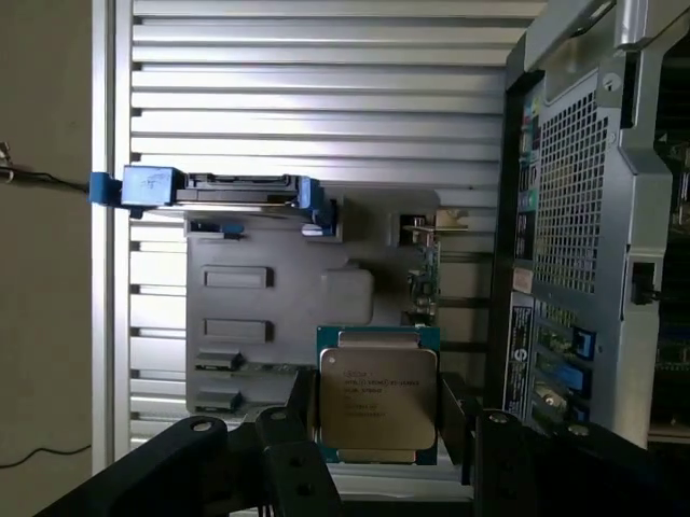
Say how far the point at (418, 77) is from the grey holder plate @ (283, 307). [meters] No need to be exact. 0.22 m
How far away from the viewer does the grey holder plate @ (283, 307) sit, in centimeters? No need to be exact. 36 cm
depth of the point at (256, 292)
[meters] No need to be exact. 0.36 m
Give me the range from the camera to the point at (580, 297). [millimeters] 231 mm
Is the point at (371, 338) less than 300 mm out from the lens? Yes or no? Yes
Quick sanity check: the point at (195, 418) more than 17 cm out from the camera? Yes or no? No
